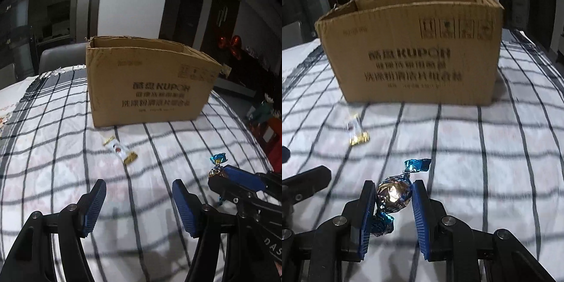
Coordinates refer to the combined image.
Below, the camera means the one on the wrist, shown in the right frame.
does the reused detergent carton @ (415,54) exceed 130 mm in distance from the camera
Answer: yes
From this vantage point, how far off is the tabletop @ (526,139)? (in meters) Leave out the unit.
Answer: 0.227
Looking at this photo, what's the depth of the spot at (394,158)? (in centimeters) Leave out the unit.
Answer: 22.3
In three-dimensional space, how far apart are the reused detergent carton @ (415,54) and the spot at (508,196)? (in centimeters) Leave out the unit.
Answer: 19.5
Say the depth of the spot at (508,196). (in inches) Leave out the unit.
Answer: 7.2
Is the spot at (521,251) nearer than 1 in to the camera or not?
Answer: no
